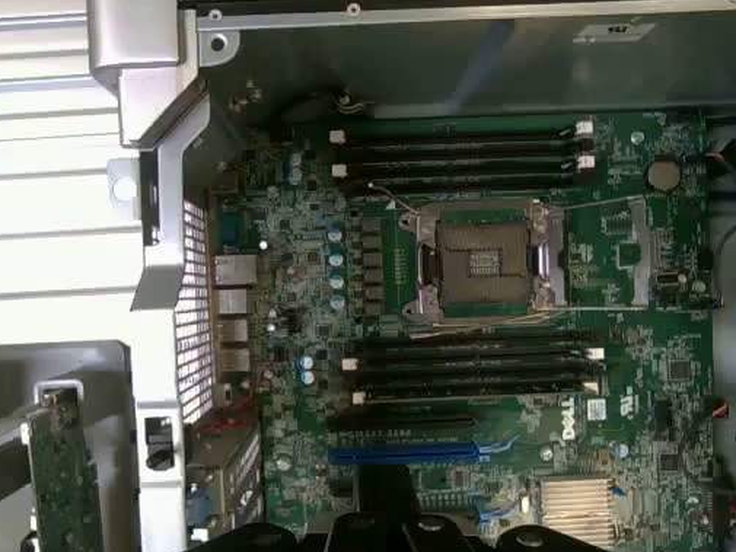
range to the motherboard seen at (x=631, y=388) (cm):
36
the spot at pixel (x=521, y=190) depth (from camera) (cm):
36
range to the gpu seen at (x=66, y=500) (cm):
31
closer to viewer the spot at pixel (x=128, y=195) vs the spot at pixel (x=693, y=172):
spot at pixel (x=128, y=195)
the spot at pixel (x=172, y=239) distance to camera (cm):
22
